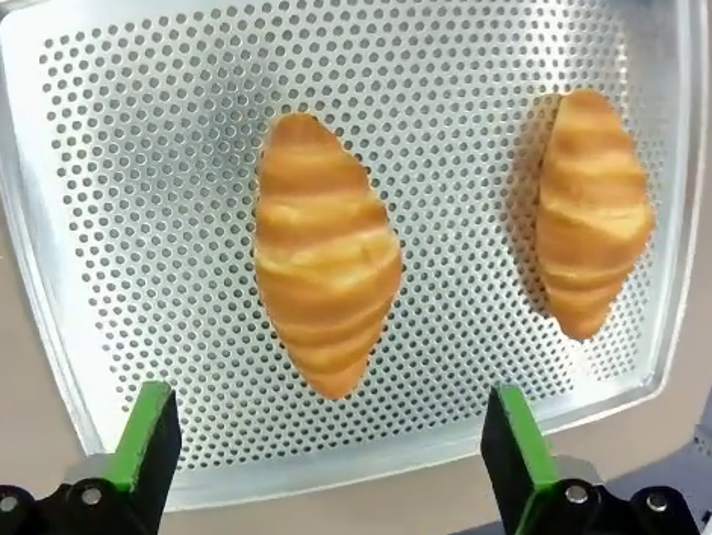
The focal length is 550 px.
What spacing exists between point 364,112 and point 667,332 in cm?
27.7

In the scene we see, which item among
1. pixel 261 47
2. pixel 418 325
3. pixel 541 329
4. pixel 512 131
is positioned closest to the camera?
pixel 261 47

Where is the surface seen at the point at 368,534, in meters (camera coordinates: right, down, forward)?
(0.011, 0.200, 0.378)

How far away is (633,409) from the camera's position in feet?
1.29

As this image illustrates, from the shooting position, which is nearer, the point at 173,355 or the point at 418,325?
the point at 173,355

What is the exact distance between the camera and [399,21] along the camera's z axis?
0.804ft

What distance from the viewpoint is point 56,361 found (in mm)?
263

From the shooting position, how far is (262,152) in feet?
0.79

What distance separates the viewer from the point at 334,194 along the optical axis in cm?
23.2

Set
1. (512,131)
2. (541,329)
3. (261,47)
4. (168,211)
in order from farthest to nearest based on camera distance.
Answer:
(541,329), (512,131), (168,211), (261,47)

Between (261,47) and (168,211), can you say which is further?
(168,211)

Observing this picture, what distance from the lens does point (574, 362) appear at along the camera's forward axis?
0.35 m

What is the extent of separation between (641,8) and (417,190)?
0.18 meters

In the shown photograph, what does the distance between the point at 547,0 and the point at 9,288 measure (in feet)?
1.07

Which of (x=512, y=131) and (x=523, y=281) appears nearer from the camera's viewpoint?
(x=512, y=131)

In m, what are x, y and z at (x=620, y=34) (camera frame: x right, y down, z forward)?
(0.155, -0.133, 0.271)

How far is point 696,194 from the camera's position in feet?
1.03

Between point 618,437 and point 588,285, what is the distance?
20.1 cm

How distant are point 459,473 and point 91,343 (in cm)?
26.2

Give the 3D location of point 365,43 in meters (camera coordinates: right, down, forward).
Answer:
(0.005, -0.107, 0.248)

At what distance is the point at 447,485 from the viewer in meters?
0.37

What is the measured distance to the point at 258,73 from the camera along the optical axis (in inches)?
9.45

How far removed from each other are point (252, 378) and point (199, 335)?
0.04 m
